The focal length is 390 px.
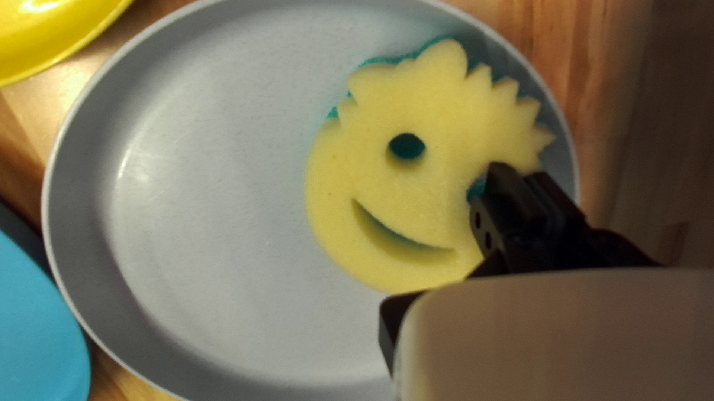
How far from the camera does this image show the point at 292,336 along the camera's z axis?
246 millimetres

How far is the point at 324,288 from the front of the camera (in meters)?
0.230

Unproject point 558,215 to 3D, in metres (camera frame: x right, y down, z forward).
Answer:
(0.062, 0.005, 0.118)

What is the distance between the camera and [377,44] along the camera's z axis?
0.553ft

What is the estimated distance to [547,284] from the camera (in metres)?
0.076

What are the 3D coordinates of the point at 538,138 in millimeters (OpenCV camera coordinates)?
(69, -22, 146)

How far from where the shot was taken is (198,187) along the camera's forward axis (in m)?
0.191

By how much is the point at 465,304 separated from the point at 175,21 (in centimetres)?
13.4

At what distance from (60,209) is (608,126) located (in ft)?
0.861

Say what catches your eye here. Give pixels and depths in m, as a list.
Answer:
- round grey plate (208, 222): 0.201 m

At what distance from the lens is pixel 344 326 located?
246mm

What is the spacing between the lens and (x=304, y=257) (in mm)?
218

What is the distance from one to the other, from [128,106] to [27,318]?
0.144 metres

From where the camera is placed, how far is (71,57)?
0.528ft

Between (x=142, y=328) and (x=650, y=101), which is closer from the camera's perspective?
(x=650, y=101)

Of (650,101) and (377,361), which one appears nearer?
(650,101)

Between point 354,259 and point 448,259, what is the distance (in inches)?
1.56
